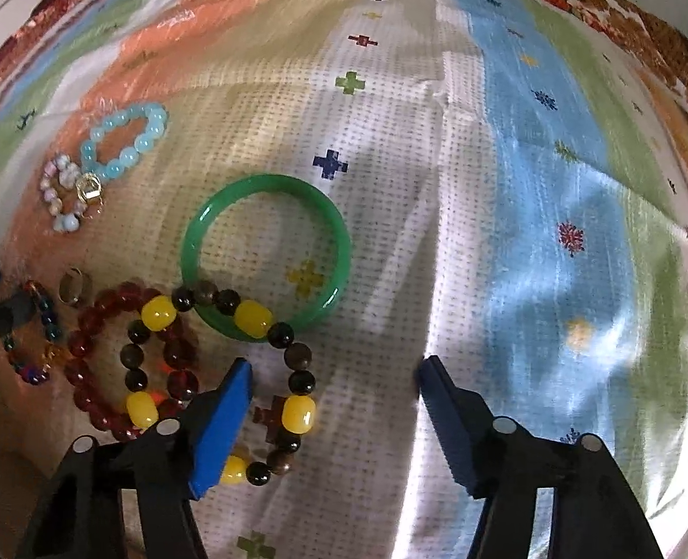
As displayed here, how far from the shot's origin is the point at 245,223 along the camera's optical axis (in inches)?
5.33

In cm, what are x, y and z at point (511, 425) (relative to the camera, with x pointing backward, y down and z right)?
(-7.1, 4.0, 4.6)

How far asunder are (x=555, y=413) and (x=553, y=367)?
22mm

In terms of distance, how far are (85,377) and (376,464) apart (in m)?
0.14

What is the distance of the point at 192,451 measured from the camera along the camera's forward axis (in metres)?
0.07

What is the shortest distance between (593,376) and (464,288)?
0.300ft

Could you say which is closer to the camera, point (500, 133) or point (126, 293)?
point (126, 293)

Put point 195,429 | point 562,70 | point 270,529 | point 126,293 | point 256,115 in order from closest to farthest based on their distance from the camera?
point 195,429 → point 270,529 → point 126,293 → point 256,115 → point 562,70

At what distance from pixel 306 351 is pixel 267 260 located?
4.4 cm

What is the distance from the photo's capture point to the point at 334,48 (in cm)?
17.3

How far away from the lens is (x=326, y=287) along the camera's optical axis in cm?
12.8

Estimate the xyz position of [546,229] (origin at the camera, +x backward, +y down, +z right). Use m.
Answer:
(-0.145, -0.028, 0.109)

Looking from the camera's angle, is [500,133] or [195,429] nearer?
[195,429]

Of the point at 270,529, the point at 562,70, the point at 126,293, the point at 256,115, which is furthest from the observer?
the point at 562,70

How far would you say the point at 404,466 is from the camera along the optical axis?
104mm

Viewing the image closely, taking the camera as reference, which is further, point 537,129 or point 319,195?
point 537,129

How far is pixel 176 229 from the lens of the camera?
13.3 centimetres

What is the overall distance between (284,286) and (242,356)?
33mm

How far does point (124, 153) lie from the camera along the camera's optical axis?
14.2cm

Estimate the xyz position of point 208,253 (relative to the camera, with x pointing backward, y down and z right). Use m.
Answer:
(-0.130, -0.012, -0.059)

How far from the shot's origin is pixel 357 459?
0.11m

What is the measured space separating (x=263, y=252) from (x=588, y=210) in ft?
0.63

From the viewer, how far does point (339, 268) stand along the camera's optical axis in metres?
0.13
